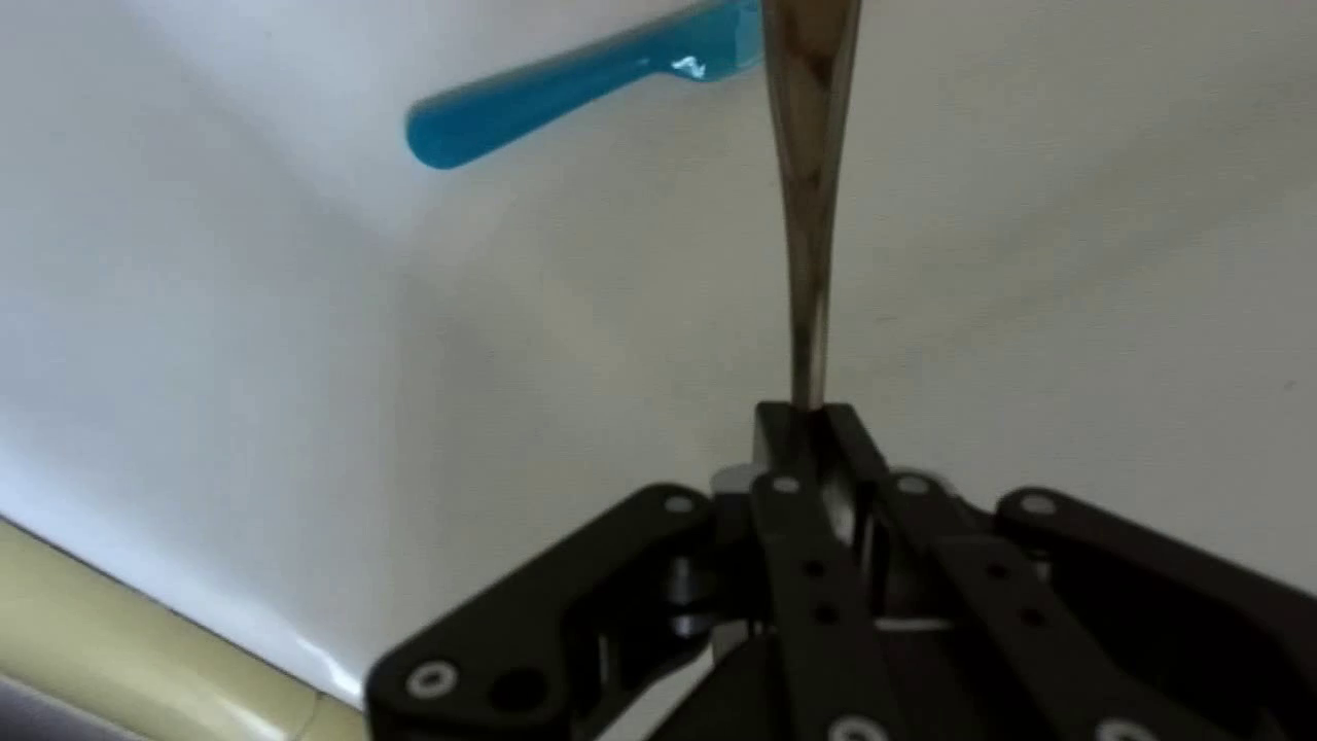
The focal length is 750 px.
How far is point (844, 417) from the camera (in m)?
0.158
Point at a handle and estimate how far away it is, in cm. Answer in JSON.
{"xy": [477, 116], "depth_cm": 25.8}
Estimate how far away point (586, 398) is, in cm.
34.2
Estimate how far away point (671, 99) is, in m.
0.259
